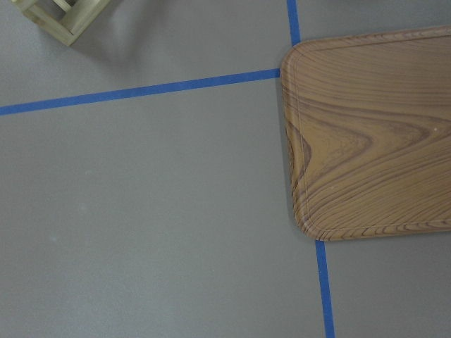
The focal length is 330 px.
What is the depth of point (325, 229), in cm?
35.1
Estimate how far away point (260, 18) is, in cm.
36.1
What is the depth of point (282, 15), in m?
0.36
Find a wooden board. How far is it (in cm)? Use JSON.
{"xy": [367, 98], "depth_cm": 34.4}
